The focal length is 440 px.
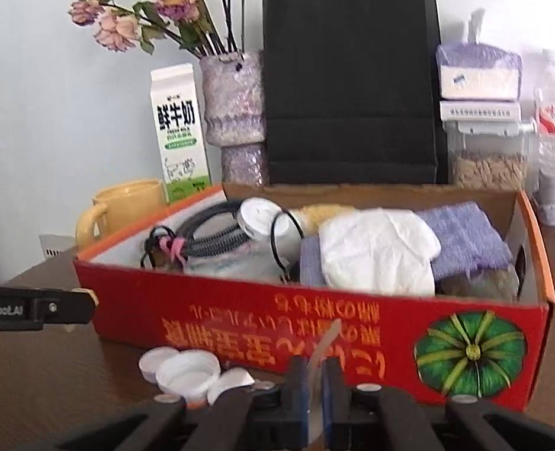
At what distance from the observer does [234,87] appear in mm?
661

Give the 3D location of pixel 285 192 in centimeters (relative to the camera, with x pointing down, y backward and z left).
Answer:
(-3.6, -47.6, -0.9)

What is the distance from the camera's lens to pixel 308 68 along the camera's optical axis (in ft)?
1.99

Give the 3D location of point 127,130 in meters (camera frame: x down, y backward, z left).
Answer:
(-0.224, -0.970, 0.351)

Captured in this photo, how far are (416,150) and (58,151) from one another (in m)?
0.99

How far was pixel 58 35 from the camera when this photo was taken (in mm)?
1011

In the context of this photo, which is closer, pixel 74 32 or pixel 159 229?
pixel 159 229

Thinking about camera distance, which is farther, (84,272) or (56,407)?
(84,272)

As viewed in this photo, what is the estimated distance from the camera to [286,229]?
1.143 ft

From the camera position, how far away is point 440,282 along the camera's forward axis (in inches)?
10.28

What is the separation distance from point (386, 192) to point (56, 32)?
1047 millimetres

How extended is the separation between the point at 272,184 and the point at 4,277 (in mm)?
1455

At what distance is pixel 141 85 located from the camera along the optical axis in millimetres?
907

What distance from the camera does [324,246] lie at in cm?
31.2

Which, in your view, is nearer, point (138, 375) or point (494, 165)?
point (138, 375)

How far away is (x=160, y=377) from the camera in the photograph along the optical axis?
0.26m

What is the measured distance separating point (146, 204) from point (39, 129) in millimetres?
878
